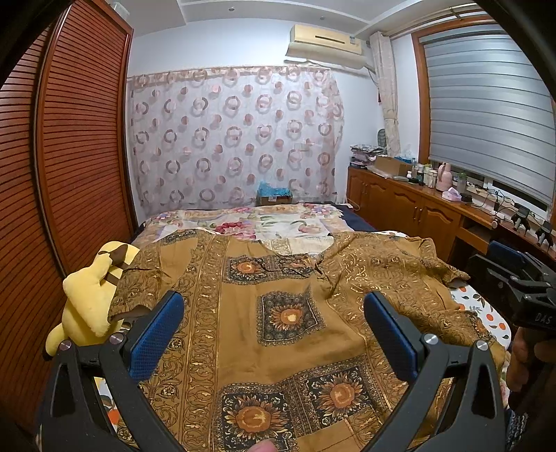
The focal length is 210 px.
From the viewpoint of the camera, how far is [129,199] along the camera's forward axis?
1.112 meters

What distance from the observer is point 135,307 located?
10.24 inches

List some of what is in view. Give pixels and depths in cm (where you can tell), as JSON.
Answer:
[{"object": "yellow plush toy", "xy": [87, 306]}, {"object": "slatted wardrobe", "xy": [70, 156]}, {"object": "wooden cabinet", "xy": [410, 205], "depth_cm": 138.8}, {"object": "floral bedsheet", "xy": [264, 223], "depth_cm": 125.2}]

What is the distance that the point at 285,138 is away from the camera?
1.988 metres

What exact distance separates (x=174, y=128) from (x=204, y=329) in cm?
206.6

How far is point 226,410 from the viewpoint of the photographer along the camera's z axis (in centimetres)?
15.3

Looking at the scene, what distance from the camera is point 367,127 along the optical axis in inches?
81.05

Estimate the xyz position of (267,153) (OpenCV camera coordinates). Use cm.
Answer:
(-4.8, -79.8, 202.5)

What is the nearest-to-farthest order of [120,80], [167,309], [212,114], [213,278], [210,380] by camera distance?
[167,309] < [210,380] < [213,278] < [120,80] < [212,114]

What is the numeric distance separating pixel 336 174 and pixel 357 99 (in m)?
0.919

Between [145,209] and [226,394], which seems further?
[145,209]

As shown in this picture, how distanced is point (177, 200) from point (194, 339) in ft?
6.716

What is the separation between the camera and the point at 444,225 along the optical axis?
1070mm

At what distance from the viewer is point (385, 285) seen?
0.341m

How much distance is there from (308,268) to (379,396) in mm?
260

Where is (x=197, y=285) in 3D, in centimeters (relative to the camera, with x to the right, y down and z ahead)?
(-11.9, 8.1, 32.2)

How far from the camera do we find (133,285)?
298mm

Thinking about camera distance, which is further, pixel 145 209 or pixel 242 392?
pixel 145 209
